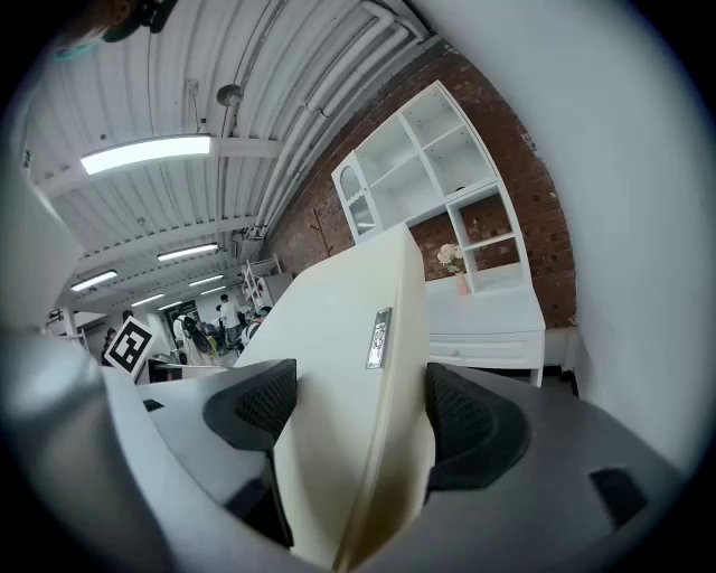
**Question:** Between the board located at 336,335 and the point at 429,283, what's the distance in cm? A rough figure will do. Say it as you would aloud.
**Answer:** One hundred twenty-three centimetres.

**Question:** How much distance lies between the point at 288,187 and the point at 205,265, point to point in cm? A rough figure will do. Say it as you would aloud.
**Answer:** Three hundred forty-nine centimetres.

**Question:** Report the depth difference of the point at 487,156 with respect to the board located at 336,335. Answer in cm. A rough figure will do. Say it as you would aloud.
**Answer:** Forty-five centimetres.

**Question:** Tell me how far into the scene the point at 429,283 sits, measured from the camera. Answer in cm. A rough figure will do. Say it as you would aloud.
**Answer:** One hundred twenty-one centimetres.

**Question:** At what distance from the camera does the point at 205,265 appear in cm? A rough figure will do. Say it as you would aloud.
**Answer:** Three hundred fifty-five centimetres.

